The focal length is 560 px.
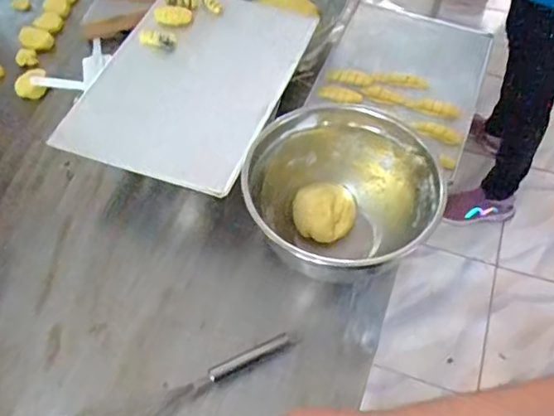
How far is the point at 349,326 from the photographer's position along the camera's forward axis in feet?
2.203

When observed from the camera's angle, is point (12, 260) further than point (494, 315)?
No

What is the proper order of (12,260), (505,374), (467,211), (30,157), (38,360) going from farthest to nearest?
(467,211) → (505,374) → (30,157) → (12,260) → (38,360)

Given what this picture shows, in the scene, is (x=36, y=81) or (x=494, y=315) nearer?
(x=36, y=81)

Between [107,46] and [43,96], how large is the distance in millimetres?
150

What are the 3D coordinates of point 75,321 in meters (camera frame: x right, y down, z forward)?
(-0.250, 0.140, 0.690)

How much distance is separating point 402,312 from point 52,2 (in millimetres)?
1095

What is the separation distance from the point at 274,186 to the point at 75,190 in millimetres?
288

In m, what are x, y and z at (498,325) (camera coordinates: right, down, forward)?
(0.588, 0.312, 1.477)

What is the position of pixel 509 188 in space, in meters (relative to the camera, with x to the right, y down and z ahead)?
(0.676, -0.057, 1.613)

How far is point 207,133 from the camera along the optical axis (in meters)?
0.734

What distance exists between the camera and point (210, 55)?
0.793 meters

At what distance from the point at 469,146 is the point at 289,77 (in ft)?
4.010

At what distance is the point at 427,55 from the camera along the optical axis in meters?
0.984

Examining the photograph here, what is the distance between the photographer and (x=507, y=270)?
157.0 centimetres

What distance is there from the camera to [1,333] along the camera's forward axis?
26.95 inches

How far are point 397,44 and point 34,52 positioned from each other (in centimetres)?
62.5

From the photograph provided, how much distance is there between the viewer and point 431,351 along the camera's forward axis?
1.441 meters

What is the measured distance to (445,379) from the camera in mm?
1417

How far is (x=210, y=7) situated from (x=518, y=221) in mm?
1199

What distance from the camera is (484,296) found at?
152.1cm

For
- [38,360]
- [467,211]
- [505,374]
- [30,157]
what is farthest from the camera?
[467,211]

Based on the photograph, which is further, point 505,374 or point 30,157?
point 505,374
